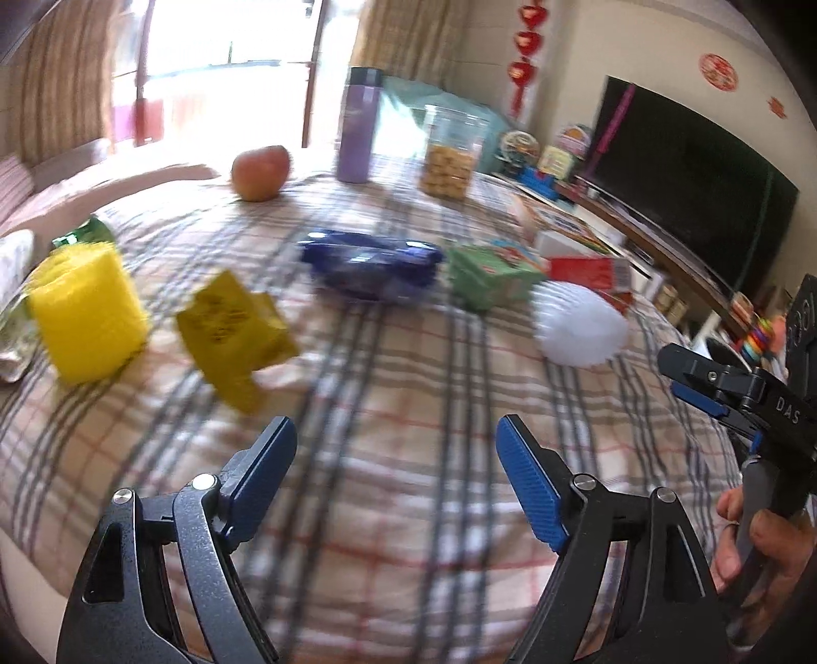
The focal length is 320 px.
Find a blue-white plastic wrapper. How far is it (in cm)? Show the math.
Pixel: (367, 268)
Edges: (301, 258), (436, 277)
Apparent size = sqrt((436 - 301)^2 + (277 - 258)^2) = 136 px
Real size ≈ 9.3 cm
Distance from the camera = focal length * real size / apparent size = 320 * 9.3 / 136 = 21.9 cm
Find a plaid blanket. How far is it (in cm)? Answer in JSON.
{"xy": [395, 545], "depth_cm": 11.8}
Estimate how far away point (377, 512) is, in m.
0.128
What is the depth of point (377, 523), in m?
0.124
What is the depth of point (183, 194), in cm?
35.6
